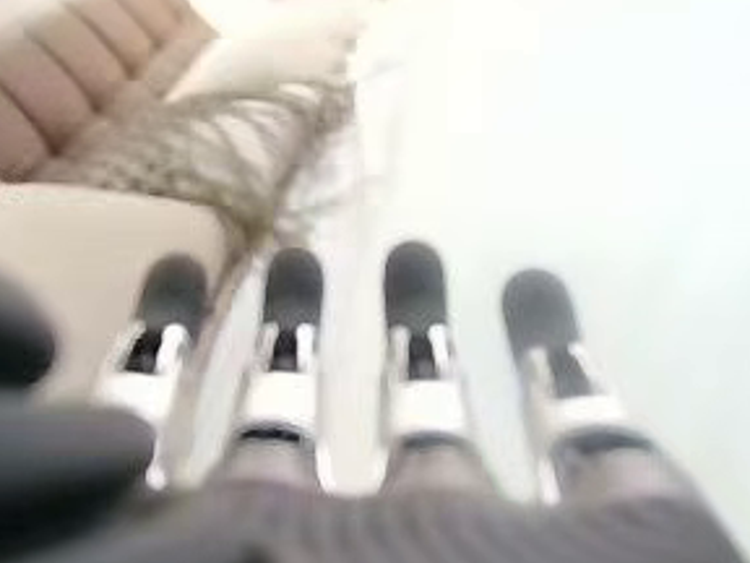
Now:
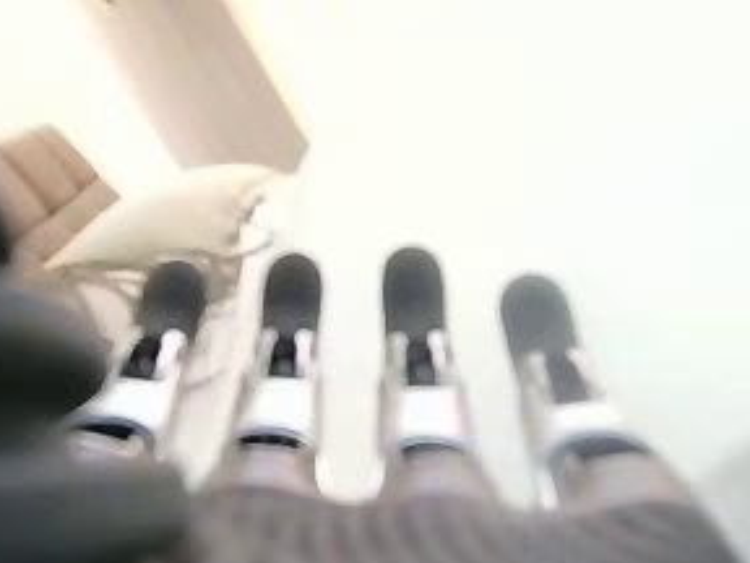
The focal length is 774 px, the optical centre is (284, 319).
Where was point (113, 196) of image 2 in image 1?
[211, 33]
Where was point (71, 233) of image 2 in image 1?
[180, 74]
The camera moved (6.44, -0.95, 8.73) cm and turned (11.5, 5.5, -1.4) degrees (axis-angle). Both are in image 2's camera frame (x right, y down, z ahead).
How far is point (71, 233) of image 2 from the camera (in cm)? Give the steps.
Match in image 1: (180, 74)
Lens distortion: small
Corrected for the turn = (180, 74) rotated by (-11.5, -5.5, 1.4) degrees = (113, 231)
Shift in x = 113 - 71 = 42 px
Pixels from centre = 113 - 284 = -171 px
Depth = (focal length * move right - pixels from centre * move ahead) / shift = (774 * 6.44 - (-171) * 8.73) / 42 = (4984.56 - (-1492.83)) / 42 = 6477.39 / 42 = 154.2 cm
